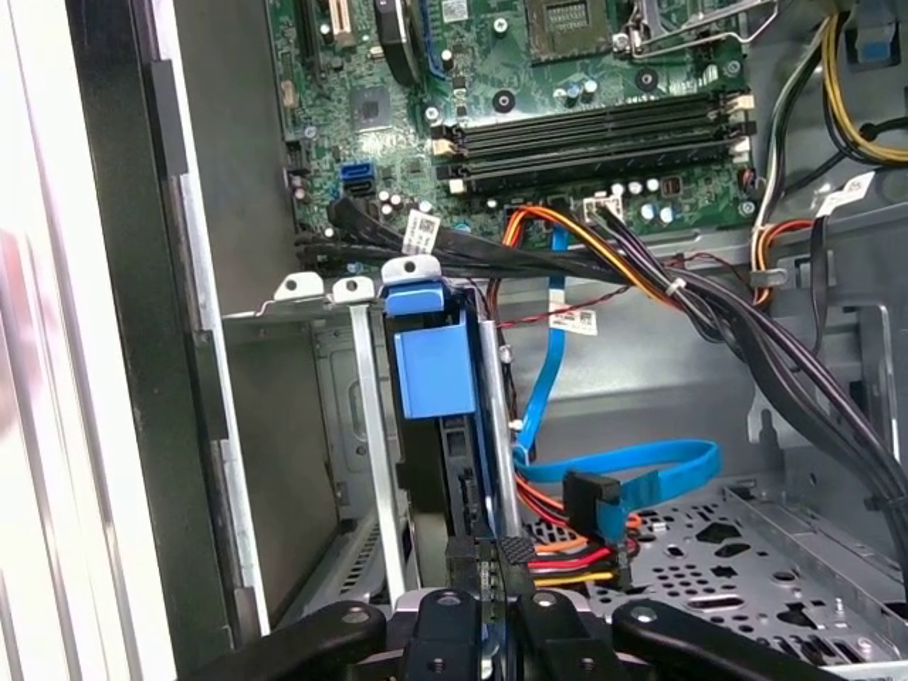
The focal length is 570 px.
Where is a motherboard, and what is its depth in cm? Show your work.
Pixel: (461, 112)
Edge pixels: (283, 119), (749, 119)
Size in pixels = 749 - 283 = 466 px
Actual size ≈ 24.1 cm
Distance from the camera = focal length · actual size / size in pixels = 570 · 24.1 / 466 = 29.5 cm
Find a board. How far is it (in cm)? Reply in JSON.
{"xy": [355, 114], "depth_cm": 30.2}
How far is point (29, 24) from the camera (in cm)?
33.2
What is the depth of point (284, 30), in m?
0.30
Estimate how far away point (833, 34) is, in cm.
26.9
